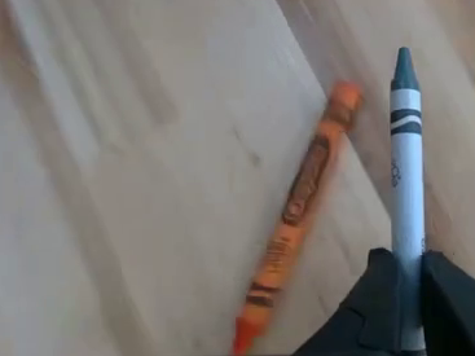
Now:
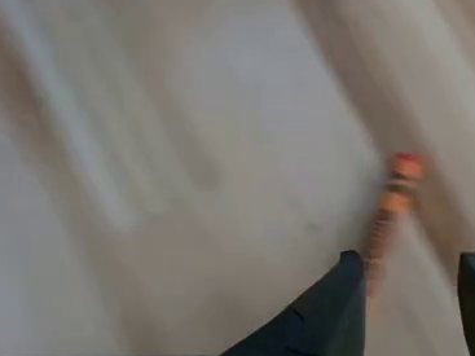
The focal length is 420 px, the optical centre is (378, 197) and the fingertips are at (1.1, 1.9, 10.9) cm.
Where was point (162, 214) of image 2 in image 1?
[123, 152]
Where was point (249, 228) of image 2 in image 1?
[198, 161]
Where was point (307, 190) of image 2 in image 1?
[252, 123]
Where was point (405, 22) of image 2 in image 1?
out of view
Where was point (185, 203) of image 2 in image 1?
[143, 141]
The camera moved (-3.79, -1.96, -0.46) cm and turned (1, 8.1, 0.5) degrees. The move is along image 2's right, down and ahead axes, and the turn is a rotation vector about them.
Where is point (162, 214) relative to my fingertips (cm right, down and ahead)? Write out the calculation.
Same point in image 1: (123, 152)
Lens distortion: small
With the camera's turn undone = (123, 152) rotated by (-1, -8.1, -0.5) degrees = (34, 158)
Shift in x = 34 - 162 = -128 px
Pixels from centre = 34 - 378 = -344 px
Depth = (focal length * move right - pixels from centre * move ahead) / shift = (420 * (-3.79) - (-344) * (-0.46)) / (-128) = (-1591.8 - 158.24) / (-128) = -1750.04 / (-128) = 13.7 cm
Right of the camera = (x - centre x) * depth / focal length = (162 - 378) * 13.7 / 420 = -7.0 cm
Down from the camera = (y - centre y) * depth / focal length = (214 - 197) * 13.7 / 420 = 0.6 cm
From the fingertips = (right, down, depth) - fingertips = (-7.0, 0.6, 13.7) - (1.1, 1.9, 10.9) = (-8.1, -1.3, 2.8) cm
Between the fingers? no
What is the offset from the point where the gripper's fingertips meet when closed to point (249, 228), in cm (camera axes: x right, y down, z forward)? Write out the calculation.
Same point in image 1: (198, 161)
Lens distortion: small
With the camera's turn undone = (198, 161) rotated by (-1, -8.1, -0.5) degrees = (123, 168)
Shift in x = 123 - 249 = -126 px
Pixels from centre = 123 - 378 = -255 px
Depth = (focal length * move right - pixels from centre * move ahead) / shift = (420 * (-3.79) - (-255) * (-0.46)) / (-126) = (-1591.8 - 117.3) / (-126) = -1709.1 / (-126) = 13.6 cm
Right of the camera = (x - centre x) * depth / focal length = (249 - 378) * 13.6 / 420 = -4.2 cm
Down from the camera = (y - centre y) * depth / focal length = (228 - 197) * 13.6 / 420 = 1.0 cm
From the fingertips = (right, down, depth) - fingertips = (-4.2, 1.0, 13.6) - (1.1, 1.9, 10.9) = (-5.3, -0.9, 2.7) cm
Between the fingers? no
